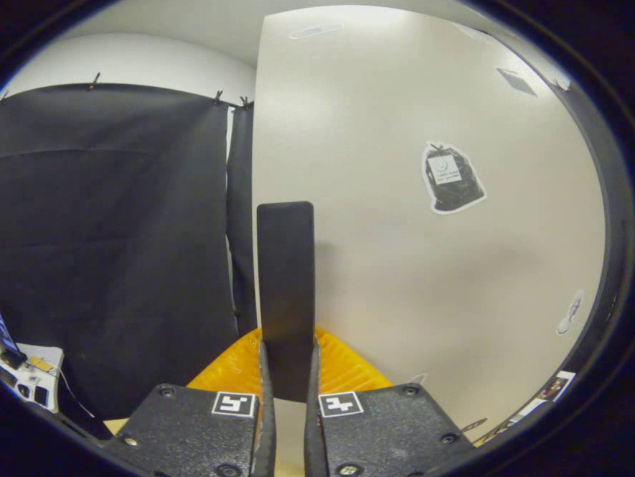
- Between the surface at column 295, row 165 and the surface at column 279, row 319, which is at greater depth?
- The surface at column 295, row 165 is farther.
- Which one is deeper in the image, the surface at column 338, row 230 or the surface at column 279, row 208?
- The more distant is the surface at column 338, row 230.
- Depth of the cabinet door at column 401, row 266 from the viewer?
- Roughly 12.3 centimeters.
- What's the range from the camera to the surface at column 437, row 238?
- Looks like 11.8 centimeters.
